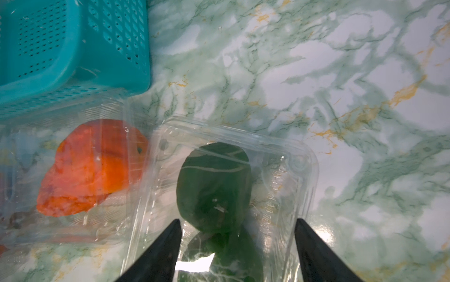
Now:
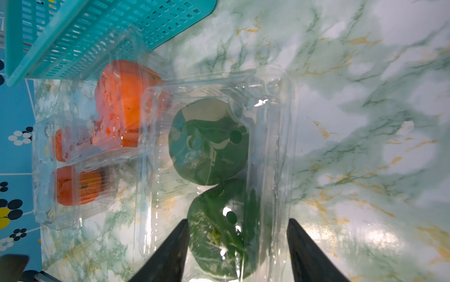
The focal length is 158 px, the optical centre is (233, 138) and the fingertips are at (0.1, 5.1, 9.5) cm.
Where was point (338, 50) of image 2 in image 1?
[241, 108]
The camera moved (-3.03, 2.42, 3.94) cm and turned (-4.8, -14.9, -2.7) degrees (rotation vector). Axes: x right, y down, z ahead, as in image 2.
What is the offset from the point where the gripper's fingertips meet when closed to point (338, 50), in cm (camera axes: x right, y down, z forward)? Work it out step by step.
Match in image 1: (241, 108)
Lens distortion: small
Corrected for the turn = (241, 108) rotated by (4.8, 14.9, 2.7) degrees = (286, 94)
Disparity in x = 286 - 338 = -52 px
Pixels from centre = 286 - 233 = 53 px
Depth = (focal length * move right - pixels from centre * move ahead) / disparity = (158 * (-3.03) - 53 * 3.94) / (-52) = (-478.74 - 208.82) / (-52) = -687.56 / (-52) = 13.2 cm
Right of the camera: about 8.8 cm
Down from the camera: about -6.8 cm
From the fingertips = (right, down, depth) - fingertips = (8.8, -6.8, 13.2) - (0.1, 5.1, 9.5) = (8.7, -11.9, 3.7) cm
Would closing now pinch that exact spot? no
